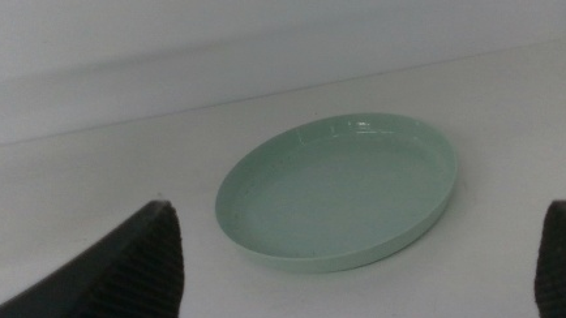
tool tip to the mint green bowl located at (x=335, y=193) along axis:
296 mm
